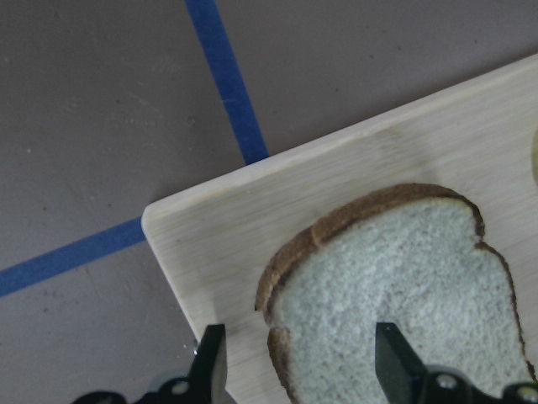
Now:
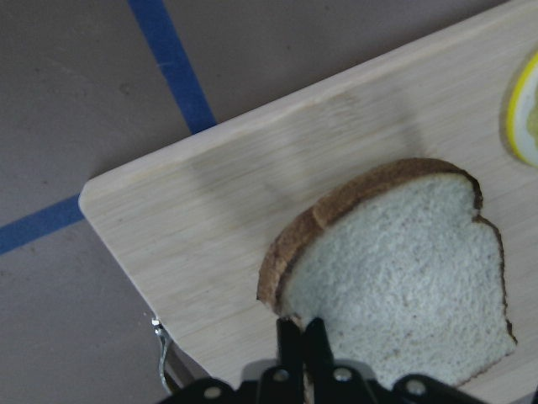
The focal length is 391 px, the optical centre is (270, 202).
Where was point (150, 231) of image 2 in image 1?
[204, 253]
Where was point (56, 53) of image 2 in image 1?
[136, 87]
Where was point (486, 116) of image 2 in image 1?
[519, 155]
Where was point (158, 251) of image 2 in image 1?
[210, 274]
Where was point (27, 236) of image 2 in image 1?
[84, 257]
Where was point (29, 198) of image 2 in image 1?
[91, 219]
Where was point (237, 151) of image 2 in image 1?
[291, 179]
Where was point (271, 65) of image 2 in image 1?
[322, 104]
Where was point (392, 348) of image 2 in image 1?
hidden
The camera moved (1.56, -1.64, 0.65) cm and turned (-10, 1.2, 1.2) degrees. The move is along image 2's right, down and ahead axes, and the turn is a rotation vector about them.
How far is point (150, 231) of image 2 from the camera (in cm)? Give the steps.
Same point in image 1: (204, 253)
Lens distortion: small
With the camera's turn undone = (204, 253) rotated by (10, -1.2, -1.2) degrees = (196, 186)
Parallax in x = 196 - 150 = 46 px
Pixels from centre = 196 - 270 = -74 px
Depth = (focal length * move right - pixels from centre * move ahead) / parallax = (391 * 1.56 - (-74) * 0.65) / 46 = (609.96 - (-48.1)) / 46 = 658.06 / 46 = 14.3 cm
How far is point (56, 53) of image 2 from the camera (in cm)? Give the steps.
Same point in image 1: (136, 87)
Lens distortion: small
With the camera's turn undone = (136, 87) rotated by (10, -1.2, -1.2) degrees = (114, 10)
Parallax in x = 114 - 56 = 58 px
Pixels from centre = 114 - 270 = -156 px
Depth = (focal length * move right - pixels from centre * move ahead) / parallax = (391 * 1.56 - (-156) * 0.65) / 58 = (609.96 - (-101.4)) / 58 = 711.36 / 58 = 12.3 cm
